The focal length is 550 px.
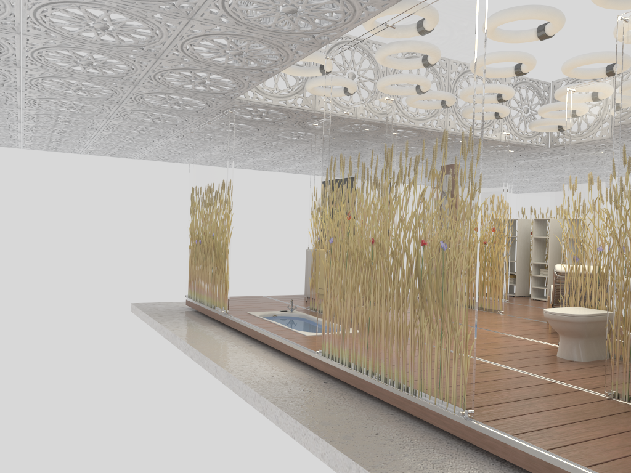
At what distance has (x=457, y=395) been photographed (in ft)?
10.5

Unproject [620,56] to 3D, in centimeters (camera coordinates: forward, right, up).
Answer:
(369, 206, 121)

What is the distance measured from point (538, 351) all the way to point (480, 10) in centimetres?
337

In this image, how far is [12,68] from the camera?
20.0 feet

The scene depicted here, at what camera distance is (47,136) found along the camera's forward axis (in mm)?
10621

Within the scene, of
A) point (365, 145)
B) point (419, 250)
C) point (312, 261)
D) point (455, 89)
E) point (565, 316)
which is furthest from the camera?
point (312, 261)

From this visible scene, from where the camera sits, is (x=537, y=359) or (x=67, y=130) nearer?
(x=537, y=359)

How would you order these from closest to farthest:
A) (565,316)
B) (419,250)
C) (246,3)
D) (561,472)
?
(561,472), (419,250), (565,316), (246,3)

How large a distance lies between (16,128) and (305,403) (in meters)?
8.60

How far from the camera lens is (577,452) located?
2.73 meters

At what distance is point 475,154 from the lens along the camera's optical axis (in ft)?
10.6

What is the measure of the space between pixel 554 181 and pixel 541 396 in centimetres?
719

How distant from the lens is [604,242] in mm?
5089

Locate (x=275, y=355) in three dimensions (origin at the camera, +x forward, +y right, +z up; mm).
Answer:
(5457, -397, -1185)

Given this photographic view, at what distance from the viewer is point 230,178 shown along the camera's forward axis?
7.05 meters

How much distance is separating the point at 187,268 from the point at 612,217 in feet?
20.6

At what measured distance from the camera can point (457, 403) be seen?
3213mm

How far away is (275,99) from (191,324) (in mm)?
3241

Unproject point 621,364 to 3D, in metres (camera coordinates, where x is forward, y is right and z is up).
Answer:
(3.63, 2.03, -0.85)

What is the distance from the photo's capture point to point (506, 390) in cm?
384

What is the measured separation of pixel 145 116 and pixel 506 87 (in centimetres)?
528

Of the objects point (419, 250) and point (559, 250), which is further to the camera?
point (559, 250)

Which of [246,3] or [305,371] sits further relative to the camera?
[246,3]
